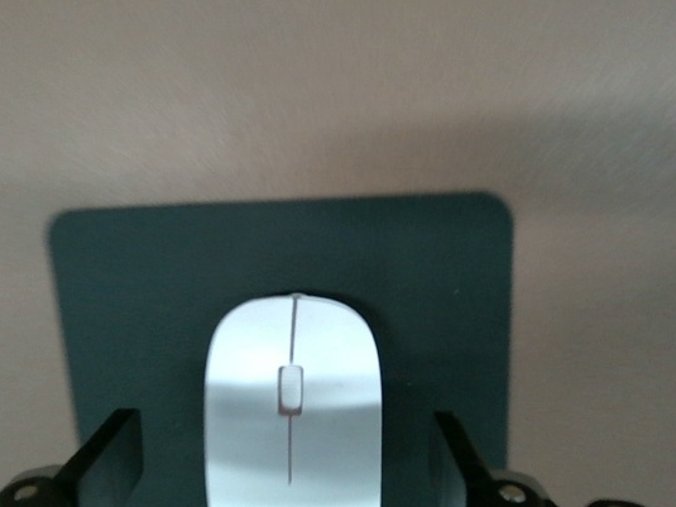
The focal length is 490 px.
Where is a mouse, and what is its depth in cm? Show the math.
Location: (293, 379)
Edge pixels: (204, 422), (380, 422)
Apparent size = 380 - 204 = 176 px
True size ≈ 5.6 cm
Distance = focal length * true size / apparent size = 490 * 5.6 / 176 = 15.6 cm
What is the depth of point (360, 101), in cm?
15.5
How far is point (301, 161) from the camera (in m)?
0.161
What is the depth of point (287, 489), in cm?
15.4
